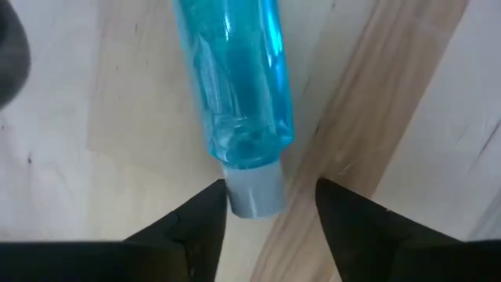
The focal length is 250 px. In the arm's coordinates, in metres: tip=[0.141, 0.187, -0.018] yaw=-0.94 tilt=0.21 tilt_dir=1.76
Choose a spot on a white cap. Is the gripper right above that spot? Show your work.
White cap: at (256, 191)
Where the gripper would land: (275, 187)
Offset right in the picture ≈ -0.005 m
Offset up in the picture ≈ 0.007 m
Picture right, in the arm's axes = (cos(yaw), sin(yaw)) = (cos(-0.94), sin(-0.94)) = (0.590, -0.808)
Picture up, in the arm's axes = (-sin(yaw), cos(yaw)) = (0.808, 0.590)
Move = offset right × picture right + offset up × picture up = -0.005 × (0.590, -0.808) + 0.007 × (0.808, 0.590) = (0.003, 0.008) m
New position = tip + move = (0.141, 0.187) + (0.003, 0.008) = (0.144, 0.195) m
Distance to move = √(0.003² + 0.008²) = 0.009 m
Lined up (within 0.02 m)? 0.009 < 0.02, so yes
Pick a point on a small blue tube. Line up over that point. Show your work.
Small blue tube: at (230, 34)
Where the gripper would land: (275, 187)
Offset right in the picture ≈ -0.011 m
Offset up in the picture ≈ 0.058 m
Picture right, in the arm's axes = (cos(yaw), sin(yaw)) = (cos(-0.94), sin(-0.94)) = (0.590, -0.808)
Picture up, in the arm's axes = (-sin(yaw), cos(yaw)) = (0.808, 0.590)
Move = offset right × picture right + offset up × picture up = -0.011 × (0.590, -0.808) + 0.058 × (0.808, 0.590) = (0.040, 0.043) m
New position = tip + move = (0.141, 0.187) + (0.040, 0.043) = (0.181, 0.230) m
Distance to move = √(0.040² + 0.043²) = 0.059 m
Lined up before the move (within 0.02 m)? 0.059 ≥ 0.02, so no
